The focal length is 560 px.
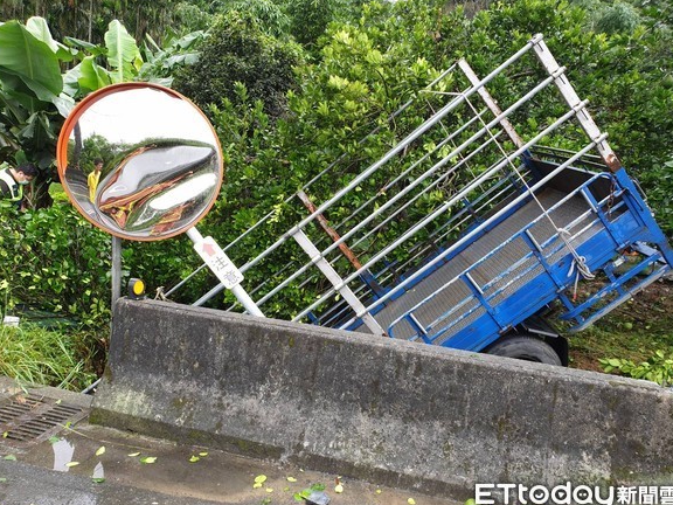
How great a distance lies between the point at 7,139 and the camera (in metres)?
7.35

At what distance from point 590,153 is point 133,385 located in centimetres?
456

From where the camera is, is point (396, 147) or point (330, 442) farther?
point (396, 147)

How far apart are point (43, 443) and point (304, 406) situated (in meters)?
1.47

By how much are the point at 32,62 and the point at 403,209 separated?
4.46 m

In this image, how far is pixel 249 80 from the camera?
7947 mm

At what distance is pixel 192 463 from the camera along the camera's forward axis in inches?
119

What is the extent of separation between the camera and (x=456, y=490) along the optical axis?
2882 millimetres

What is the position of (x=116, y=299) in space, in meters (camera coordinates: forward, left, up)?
(3.42, 1.35, -0.29)

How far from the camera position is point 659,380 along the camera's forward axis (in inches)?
137

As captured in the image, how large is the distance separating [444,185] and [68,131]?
3478 mm

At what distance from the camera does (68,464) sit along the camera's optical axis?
2.94 meters

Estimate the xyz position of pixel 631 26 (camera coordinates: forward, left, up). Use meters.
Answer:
(17.70, -9.34, 7.15)

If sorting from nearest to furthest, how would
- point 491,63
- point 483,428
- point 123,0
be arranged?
point 483,428 → point 491,63 → point 123,0

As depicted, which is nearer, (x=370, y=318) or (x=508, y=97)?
(x=370, y=318)

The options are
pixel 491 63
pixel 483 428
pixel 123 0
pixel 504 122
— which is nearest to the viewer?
pixel 483 428

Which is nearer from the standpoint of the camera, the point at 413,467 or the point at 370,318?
the point at 413,467

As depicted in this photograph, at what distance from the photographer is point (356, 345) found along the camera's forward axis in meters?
3.09

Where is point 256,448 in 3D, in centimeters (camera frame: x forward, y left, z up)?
(311, 45, -109)

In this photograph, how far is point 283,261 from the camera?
5091mm

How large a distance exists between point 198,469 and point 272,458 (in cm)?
40

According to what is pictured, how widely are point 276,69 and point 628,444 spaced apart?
22.3 ft

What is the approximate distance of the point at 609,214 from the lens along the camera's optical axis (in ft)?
13.9
